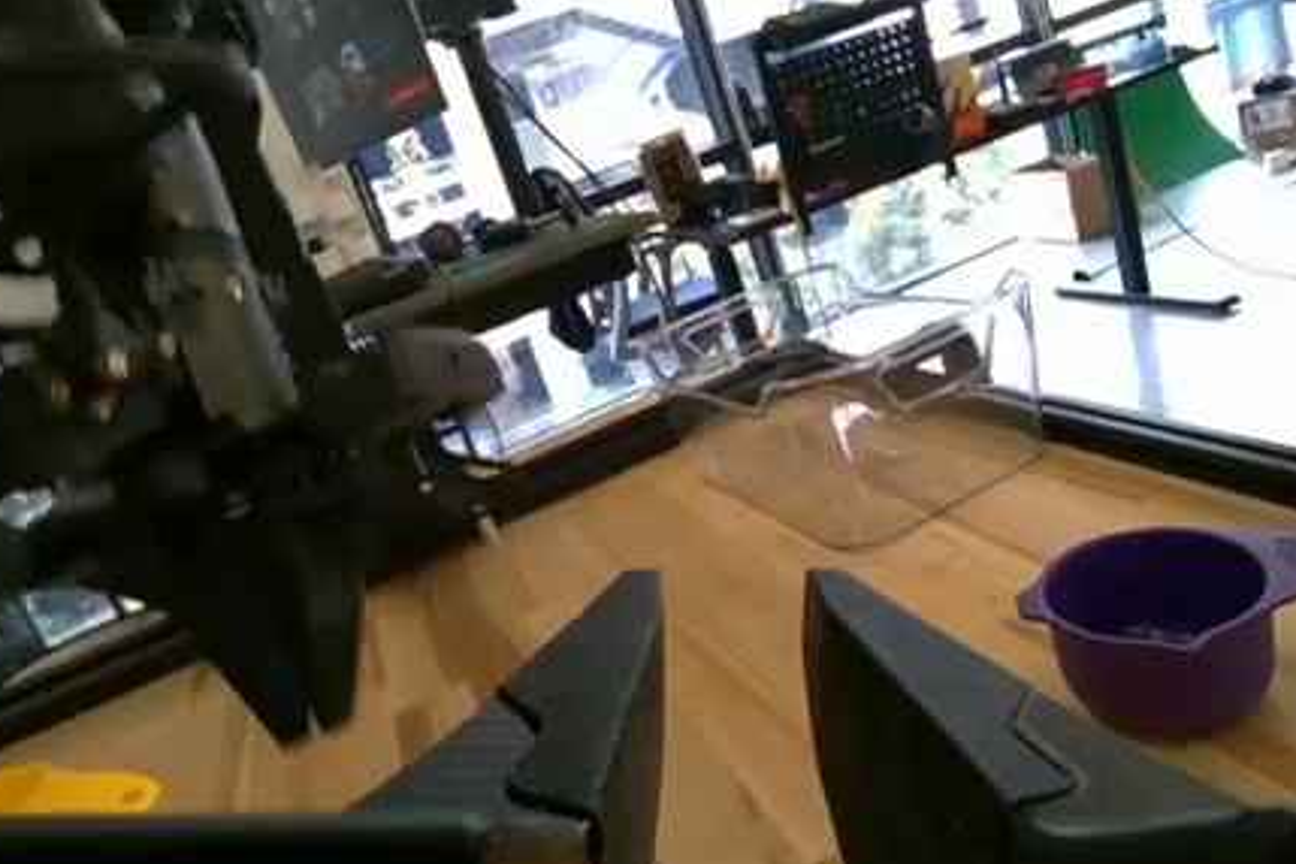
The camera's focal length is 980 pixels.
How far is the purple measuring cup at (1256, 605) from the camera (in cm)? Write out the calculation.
Real size ~ 6.1 cm
Opposite edges: (1256, 533), (1256, 708)
Size in the image = 708 - 533 = 175 px
Distance = focal length * real size / size in the image = 980 * 6.1 / 175 = 34.2 cm
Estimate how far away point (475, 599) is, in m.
0.654
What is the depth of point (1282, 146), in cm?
400.1
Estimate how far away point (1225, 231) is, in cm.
356.0
